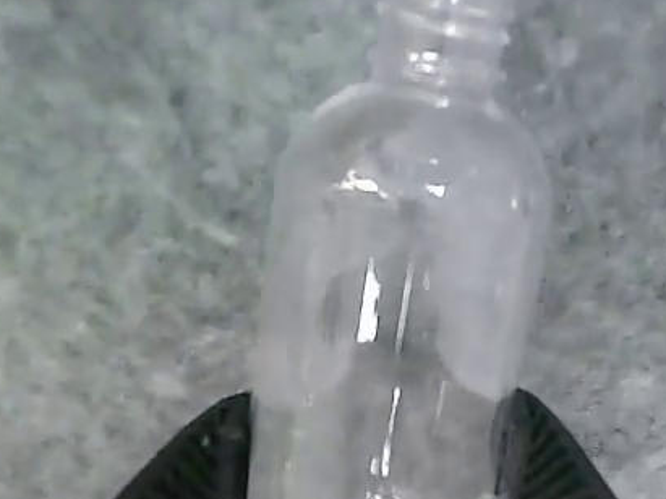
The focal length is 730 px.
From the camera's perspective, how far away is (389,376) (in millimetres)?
126

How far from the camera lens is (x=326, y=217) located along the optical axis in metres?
0.122

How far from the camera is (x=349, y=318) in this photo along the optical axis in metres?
0.125

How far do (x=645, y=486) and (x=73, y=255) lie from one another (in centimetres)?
12.2

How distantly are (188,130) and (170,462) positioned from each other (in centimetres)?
5.5

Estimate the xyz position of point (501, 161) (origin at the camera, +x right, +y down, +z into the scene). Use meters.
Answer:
(0.028, -0.015, 0.121)

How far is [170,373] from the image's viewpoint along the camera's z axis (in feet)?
0.458

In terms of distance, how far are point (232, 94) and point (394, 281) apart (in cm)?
4.1

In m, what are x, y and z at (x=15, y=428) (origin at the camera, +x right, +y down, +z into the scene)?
(-0.059, 0.034, 0.143)

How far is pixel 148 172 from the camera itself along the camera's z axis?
0.428 ft

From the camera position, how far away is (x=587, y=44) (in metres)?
0.124

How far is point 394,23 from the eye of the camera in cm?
12.1

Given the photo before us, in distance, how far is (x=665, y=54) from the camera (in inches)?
4.91

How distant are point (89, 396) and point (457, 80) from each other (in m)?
0.088
